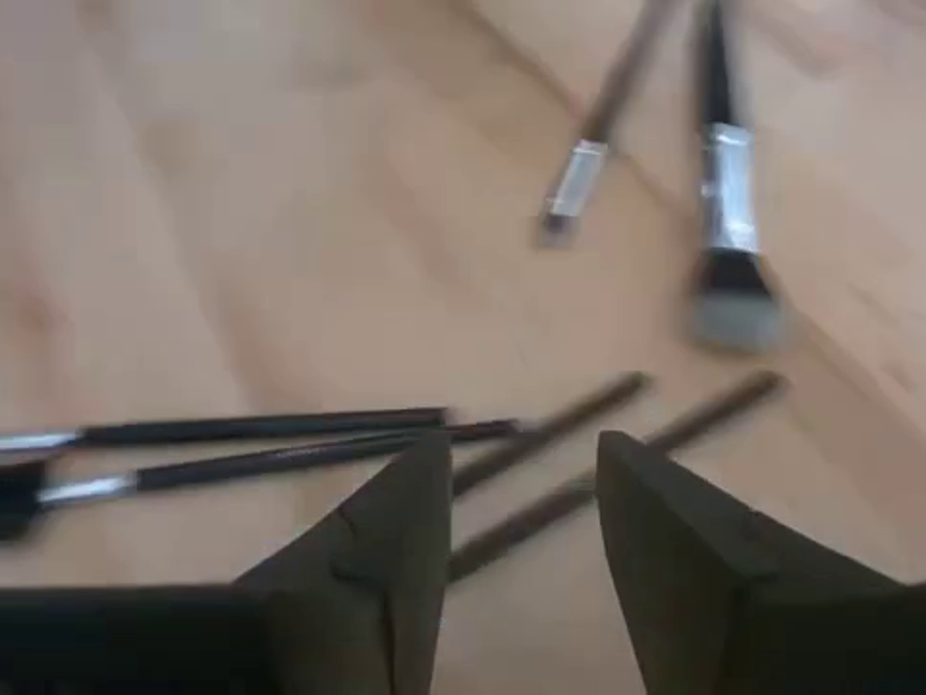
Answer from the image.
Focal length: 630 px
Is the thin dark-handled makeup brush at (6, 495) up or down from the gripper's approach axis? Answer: Down
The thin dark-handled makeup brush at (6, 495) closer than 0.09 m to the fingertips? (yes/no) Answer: No
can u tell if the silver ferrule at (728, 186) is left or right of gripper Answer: Right
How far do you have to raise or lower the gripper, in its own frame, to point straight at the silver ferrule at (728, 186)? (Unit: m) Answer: Up 0.04 m
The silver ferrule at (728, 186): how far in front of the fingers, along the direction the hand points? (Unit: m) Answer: 0.10 m
